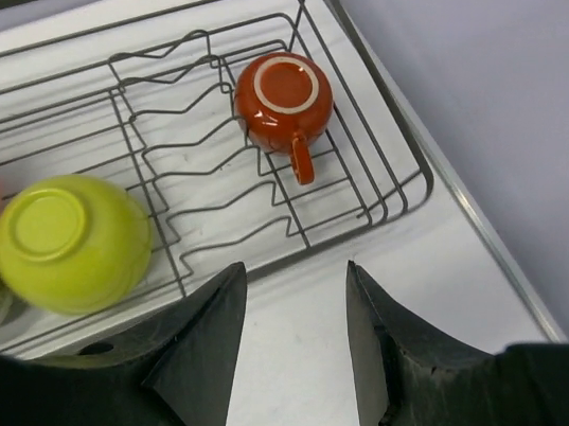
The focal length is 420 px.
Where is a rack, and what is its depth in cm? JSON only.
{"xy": [137, 114], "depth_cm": 38.7}
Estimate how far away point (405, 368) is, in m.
0.06
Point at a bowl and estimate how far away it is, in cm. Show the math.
Position in the image: (73, 236)
Edge pixels: (52, 311), (92, 178)
Span in pixels = √((92 − 52)² + (311 − 178)²) = 139 px
Real span ≈ 9.9 cm
Distance = focal length × real span ÷ span in pixels = 420 × 9.9 ÷ 139 = 29.9 cm
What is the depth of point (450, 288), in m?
0.38
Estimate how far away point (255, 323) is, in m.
0.35
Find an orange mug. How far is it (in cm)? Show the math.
Position in the image: (283, 92)
Edge pixels: (270, 149), (295, 54)
Span in pixels = √((295 − 270)² + (149 − 54)²) = 98 px
Real span ≈ 7.9 cm
Distance = focal length × real span ÷ span in pixels = 420 × 7.9 ÷ 98 = 33.9 cm
